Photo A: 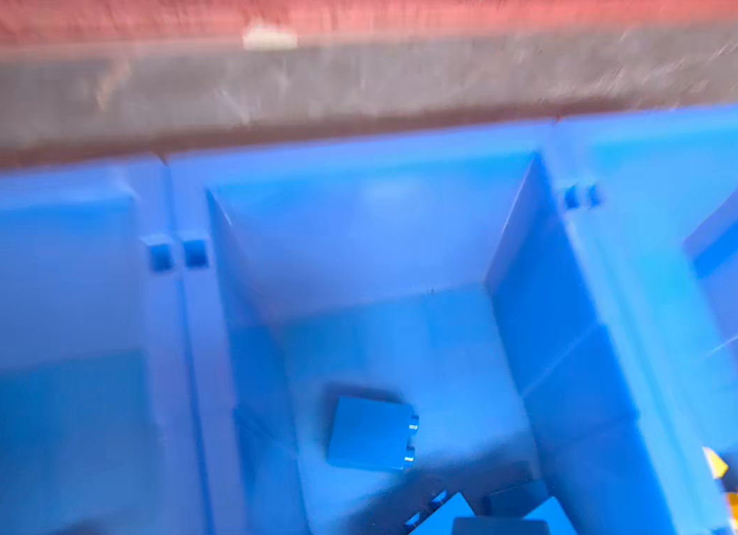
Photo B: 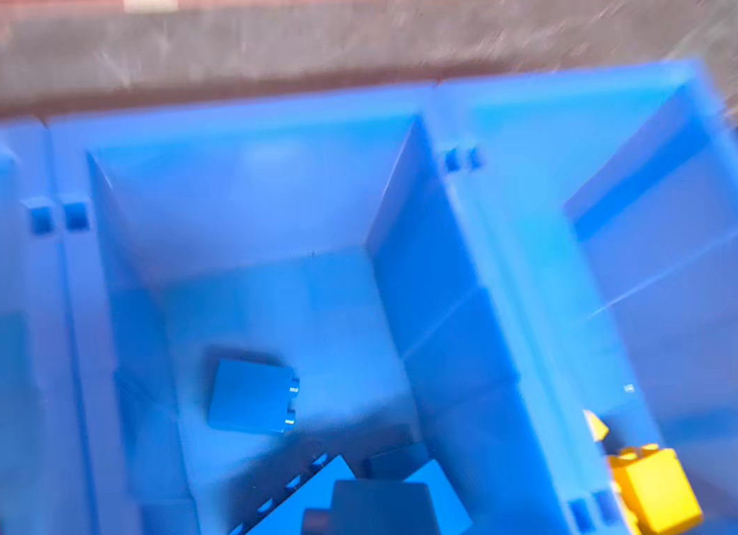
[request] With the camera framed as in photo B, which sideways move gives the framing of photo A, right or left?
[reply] left
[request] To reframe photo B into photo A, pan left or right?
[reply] left
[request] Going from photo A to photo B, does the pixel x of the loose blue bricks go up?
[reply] no
